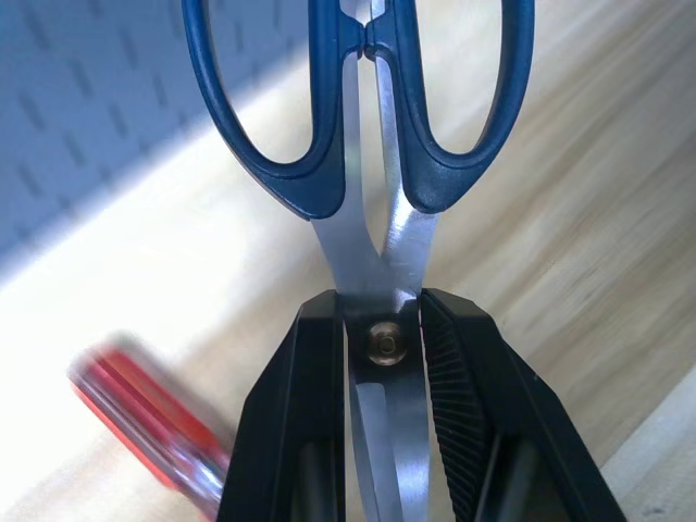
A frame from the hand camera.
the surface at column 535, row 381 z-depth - 68mm.
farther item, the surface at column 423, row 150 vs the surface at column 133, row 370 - The surface at column 133, row 370.
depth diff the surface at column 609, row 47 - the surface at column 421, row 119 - 143mm.
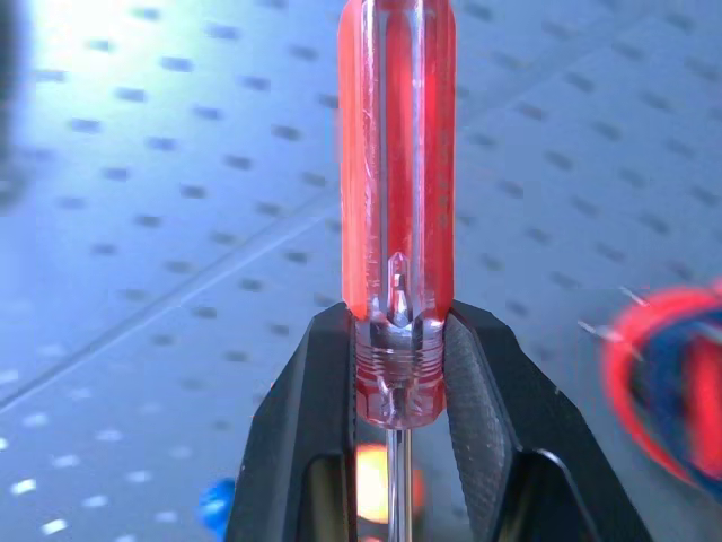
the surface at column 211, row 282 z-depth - 241mm.
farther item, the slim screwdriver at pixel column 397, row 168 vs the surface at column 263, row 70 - The surface at column 263, row 70.
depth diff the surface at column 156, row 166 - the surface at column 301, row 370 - 159mm.
